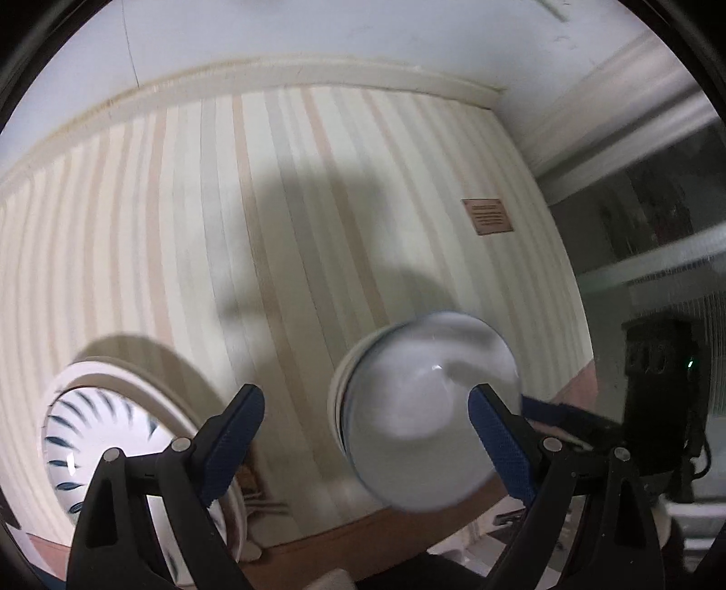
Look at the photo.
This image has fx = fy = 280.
[INFO] the brown label near (488,216)–the striped tablecloth near (272,227) distance: 277 millimeters
[INFO] closest to lens, the brown label near (488,216) or the striped tablecloth near (272,227): the striped tablecloth
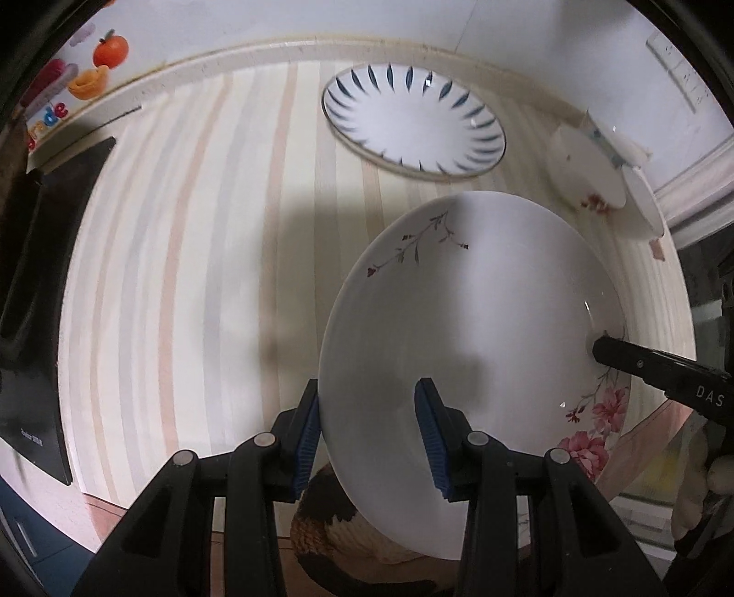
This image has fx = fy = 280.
[INFO] the blue-patterned plate near (413,123)–the surface at (341,430) distance: 311 millimeters
[INFO] closest to lens, the surface at (341,430) or the blue-patterned plate near (413,123): the surface at (341,430)
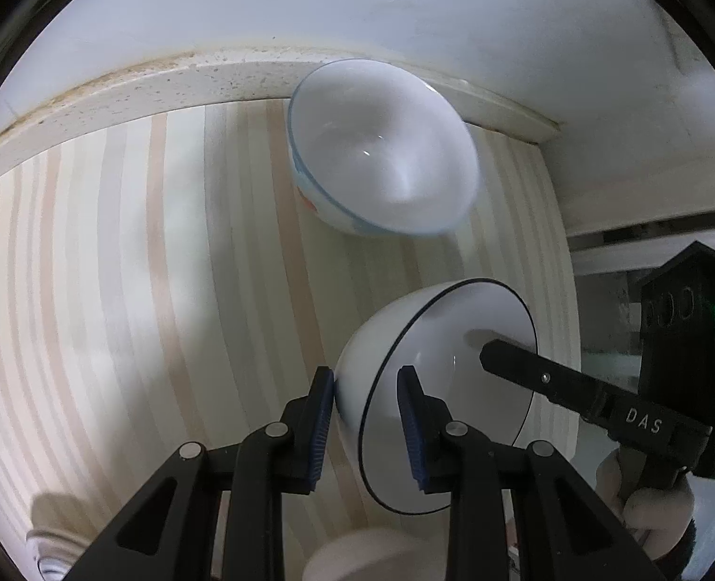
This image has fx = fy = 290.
[INFO] the surface at (247,252)–the raised speckled ledge near (211,82) distance: 141 millimeters
[INFO] closest to lens, the raised speckled ledge near (211,82) or the surface at (408,57): the raised speckled ledge near (211,82)
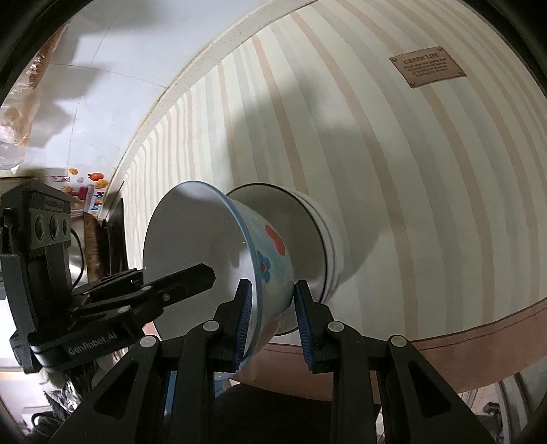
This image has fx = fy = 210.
[INFO] the surface at (321,352)–the surface at (123,233) distance: 755 millimeters
[INFO] closest to lens, the surface at (99,153) or the surface at (247,139): the surface at (247,139)
